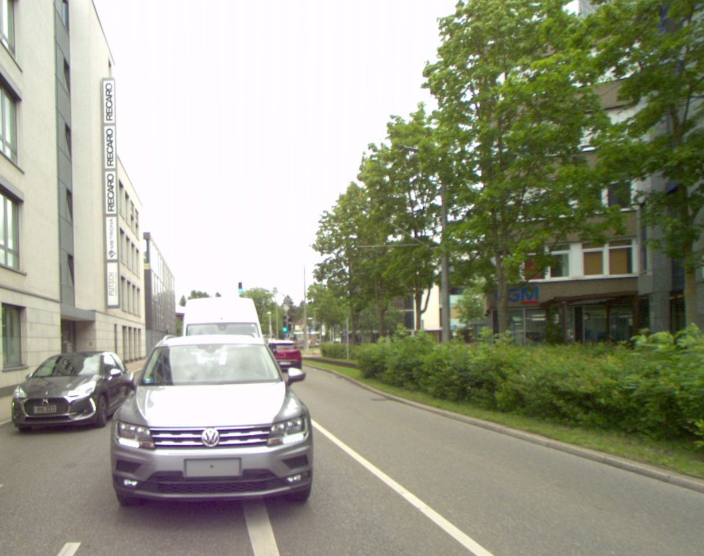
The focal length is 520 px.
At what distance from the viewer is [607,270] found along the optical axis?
31.3m

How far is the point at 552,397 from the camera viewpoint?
926 centimetres

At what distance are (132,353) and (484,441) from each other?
3447cm

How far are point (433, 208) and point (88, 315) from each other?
18.5m

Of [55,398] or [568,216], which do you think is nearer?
[55,398]

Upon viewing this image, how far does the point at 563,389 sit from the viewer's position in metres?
9.22

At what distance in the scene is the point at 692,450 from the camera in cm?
760

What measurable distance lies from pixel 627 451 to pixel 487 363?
3835mm

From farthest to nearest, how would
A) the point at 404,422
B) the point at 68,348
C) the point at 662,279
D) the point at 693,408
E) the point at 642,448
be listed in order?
the point at 662,279 → the point at 68,348 → the point at 404,422 → the point at 642,448 → the point at 693,408

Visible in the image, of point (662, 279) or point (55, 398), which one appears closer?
point (55, 398)

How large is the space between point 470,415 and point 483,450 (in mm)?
3027

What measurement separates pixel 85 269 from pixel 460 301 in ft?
134

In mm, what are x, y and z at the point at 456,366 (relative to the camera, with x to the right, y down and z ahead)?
(2099, 1981, 12295)

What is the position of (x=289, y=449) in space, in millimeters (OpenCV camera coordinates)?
(-563, 1506, 4508)

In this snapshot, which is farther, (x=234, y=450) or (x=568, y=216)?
(x=568, y=216)

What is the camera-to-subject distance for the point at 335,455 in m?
7.58

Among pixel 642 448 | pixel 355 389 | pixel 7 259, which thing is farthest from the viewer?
pixel 355 389

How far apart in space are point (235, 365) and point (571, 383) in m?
5.60

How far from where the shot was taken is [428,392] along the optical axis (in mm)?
14090

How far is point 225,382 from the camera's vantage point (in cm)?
622

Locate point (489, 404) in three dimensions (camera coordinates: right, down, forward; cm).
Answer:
(254, 254, 1118)

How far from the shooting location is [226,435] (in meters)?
4.07

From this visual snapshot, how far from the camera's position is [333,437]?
8980 millimetres
